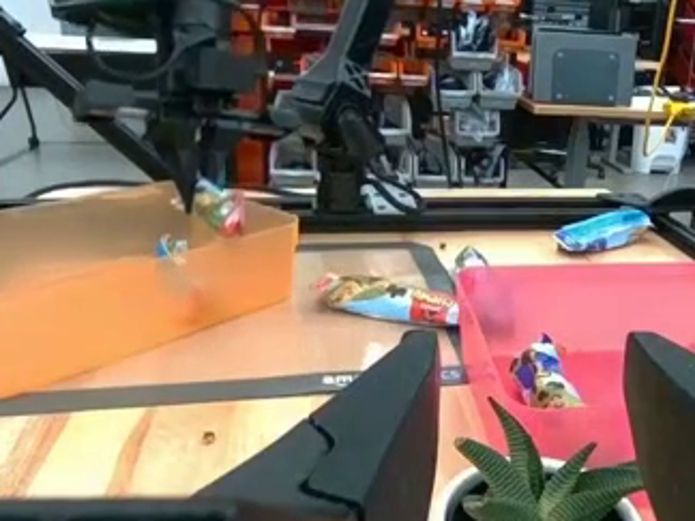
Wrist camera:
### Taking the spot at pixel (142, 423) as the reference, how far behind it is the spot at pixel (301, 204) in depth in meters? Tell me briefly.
0.363m.

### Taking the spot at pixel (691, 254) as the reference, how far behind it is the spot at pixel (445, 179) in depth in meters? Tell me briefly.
1.725m.

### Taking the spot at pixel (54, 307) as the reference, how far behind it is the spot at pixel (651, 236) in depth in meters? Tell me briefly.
0.281m.

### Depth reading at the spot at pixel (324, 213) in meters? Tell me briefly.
0.772m, roughly.

